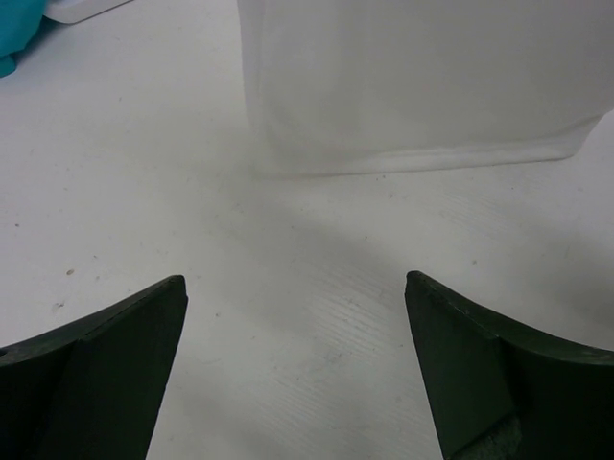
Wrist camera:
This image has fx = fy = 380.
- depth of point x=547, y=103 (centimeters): 26.7
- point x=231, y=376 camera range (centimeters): 27.2
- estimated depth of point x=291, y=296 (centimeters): 29.1
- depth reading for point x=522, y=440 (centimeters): 7.0
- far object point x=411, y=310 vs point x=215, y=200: point x=215, y=200
